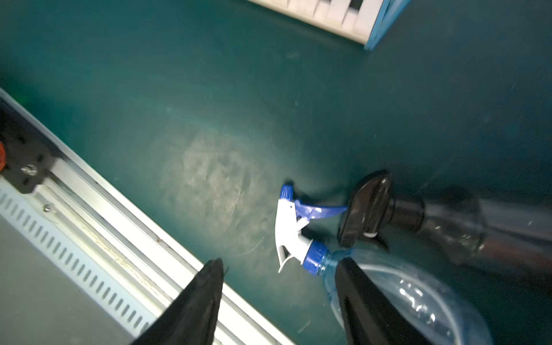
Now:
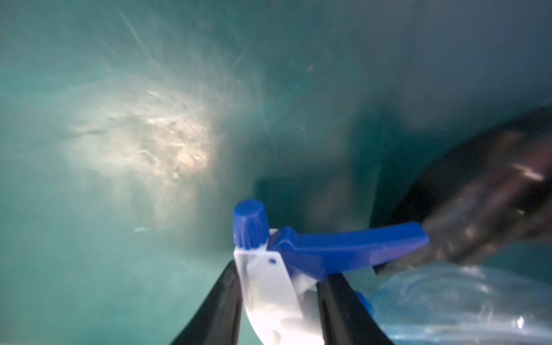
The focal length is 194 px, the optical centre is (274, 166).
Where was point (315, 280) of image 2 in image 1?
[307, 222]
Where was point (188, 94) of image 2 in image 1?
[275, 145]
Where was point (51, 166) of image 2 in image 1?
[224, 159]
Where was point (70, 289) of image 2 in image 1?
[207, 210]
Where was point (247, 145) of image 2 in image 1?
[291, 166]
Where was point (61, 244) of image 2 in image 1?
[214, 189]
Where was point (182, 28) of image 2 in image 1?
[279, 126]
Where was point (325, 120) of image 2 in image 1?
[323, 163]
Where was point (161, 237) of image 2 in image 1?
[248, 196]
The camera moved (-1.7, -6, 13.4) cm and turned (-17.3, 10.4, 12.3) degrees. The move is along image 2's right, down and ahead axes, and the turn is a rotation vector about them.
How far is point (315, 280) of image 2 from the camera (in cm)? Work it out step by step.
Same point in image 1: (307, 222)
Lens distortion: small, but non-square pixels can throw off triangulation
Depth by eye ≈ 8.1 cm
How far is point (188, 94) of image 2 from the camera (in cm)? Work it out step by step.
Same point in image 1: (275, 145)
Lens distortion: small
With the camera's turn undone = (275, 145) rotated by (17.3, -10.4, -12.3) degrees = (226, 85)
Parallax in x = 226 − 188 = 38 px
Pixels from centre = 226 − 274 = -48 px
Depth = (focal length × move right − pixels from centre × move ahead) / parallax = (194 × (-1.7) − (-48) × 13.4) / 38 = (-329.8 − (-643.2)) / 38 = 313.4 / 38 = 8.2 cm
